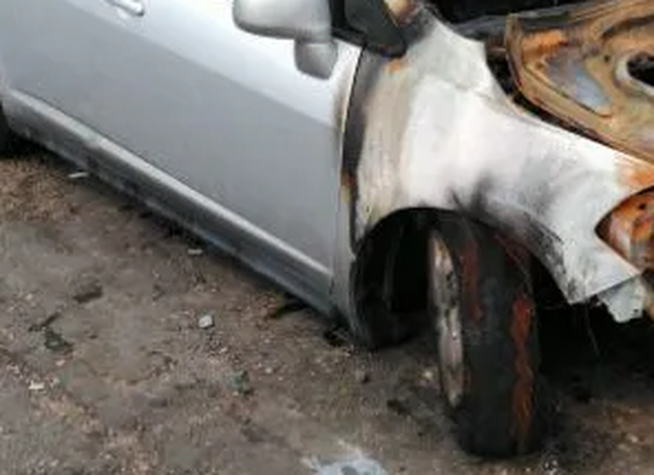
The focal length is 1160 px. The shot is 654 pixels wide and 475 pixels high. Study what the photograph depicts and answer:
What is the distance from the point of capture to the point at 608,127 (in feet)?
9.06

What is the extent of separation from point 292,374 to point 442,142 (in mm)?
1036

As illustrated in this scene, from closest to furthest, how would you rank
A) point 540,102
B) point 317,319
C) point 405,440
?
point 540,102
point 405,440
point 317,319

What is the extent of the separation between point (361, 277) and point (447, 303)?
32cm

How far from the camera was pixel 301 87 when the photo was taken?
3332 millimetres

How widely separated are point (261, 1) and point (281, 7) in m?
0.06

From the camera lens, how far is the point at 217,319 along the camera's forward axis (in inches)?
158

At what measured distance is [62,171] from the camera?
5250 mm

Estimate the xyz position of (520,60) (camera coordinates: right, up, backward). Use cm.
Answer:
(49, 45, -292)

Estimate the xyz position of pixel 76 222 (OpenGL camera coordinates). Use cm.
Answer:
(-102, 7, -477)

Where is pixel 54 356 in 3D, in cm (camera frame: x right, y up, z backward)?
(-88, -38, -383)

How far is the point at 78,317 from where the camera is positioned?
13.3 feet

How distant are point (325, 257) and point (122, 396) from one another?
76cm

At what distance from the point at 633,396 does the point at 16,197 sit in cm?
276

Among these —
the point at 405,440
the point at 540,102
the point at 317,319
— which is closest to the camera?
the point at 540,102

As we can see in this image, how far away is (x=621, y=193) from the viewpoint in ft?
8.73

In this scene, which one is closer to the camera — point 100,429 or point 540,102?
point 540,102

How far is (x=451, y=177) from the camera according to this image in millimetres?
2970

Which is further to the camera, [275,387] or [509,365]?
[275,387]

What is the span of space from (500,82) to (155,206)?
1672mm

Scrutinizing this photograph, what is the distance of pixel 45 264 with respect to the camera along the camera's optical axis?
444 cm

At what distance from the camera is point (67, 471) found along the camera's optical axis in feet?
10.7

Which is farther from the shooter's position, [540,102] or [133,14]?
[133,14]
